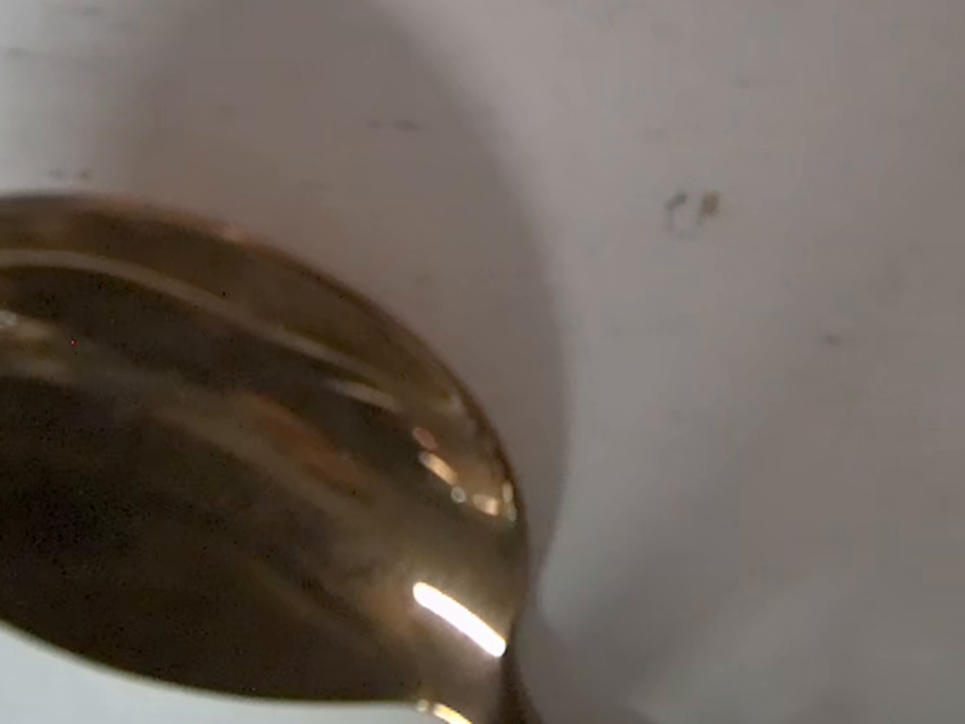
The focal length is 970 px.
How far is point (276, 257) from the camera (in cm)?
7.0
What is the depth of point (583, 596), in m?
0.083
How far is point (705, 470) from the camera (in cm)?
7.8
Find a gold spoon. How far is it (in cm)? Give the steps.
Position in the image: (155, 443)
Edges: (254, 695), (441, 362)
Size in the image = sqrt((441 - 254)^2 + (695 - 362)^2) = 382 px
Real size: about 2.8 cm
Depth = focal length * real size / size in the image = 970 * 2.8 / 382 = 7.1 cm
